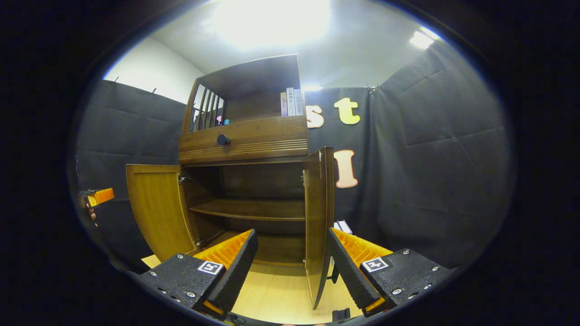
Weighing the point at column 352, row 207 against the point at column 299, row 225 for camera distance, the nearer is the point at column 299, row 225.
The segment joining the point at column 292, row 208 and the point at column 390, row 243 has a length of 0.68 meters.
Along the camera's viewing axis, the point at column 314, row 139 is 1.08 meters out.
